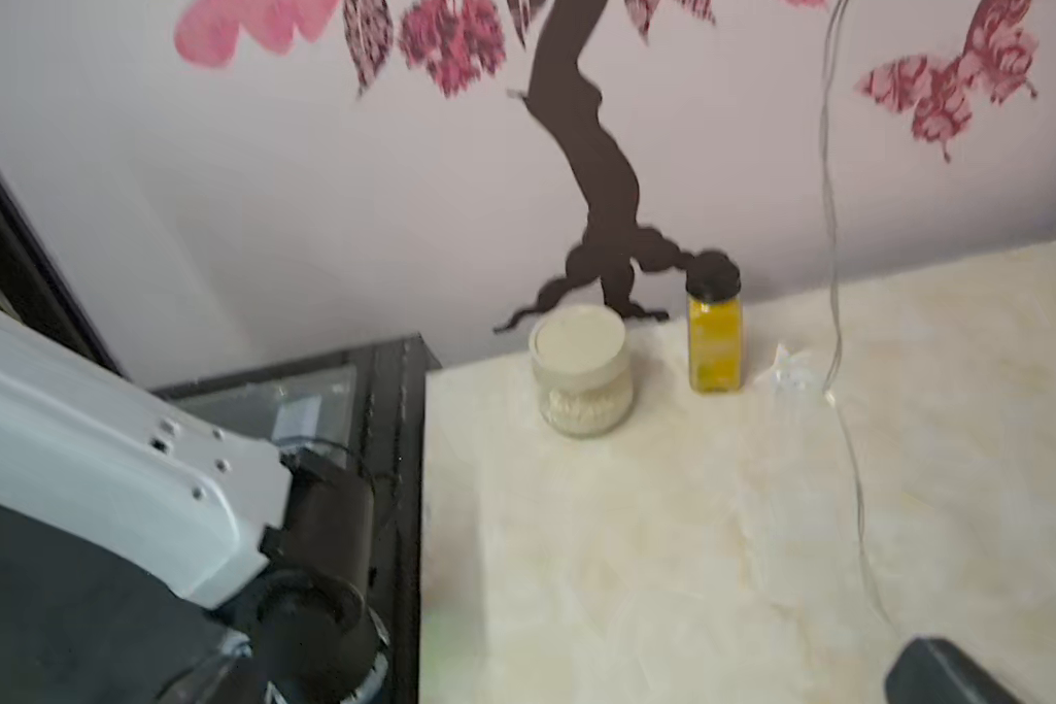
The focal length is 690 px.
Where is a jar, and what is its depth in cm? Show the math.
Pixel: (580, 359)
Endpoints: (572, 305), (593, 435)
Size in pixels = sqrt((593 - 572)^2 + (435 - 305)^2) = 132 px
Actual size ≈ 10.6 cm
Distance = focal length * actual size / size in pixels = 690 * 10.6 / 132 = 55.4 cm
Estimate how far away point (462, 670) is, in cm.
44.6
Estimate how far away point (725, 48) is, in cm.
61.0
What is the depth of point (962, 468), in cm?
51.9
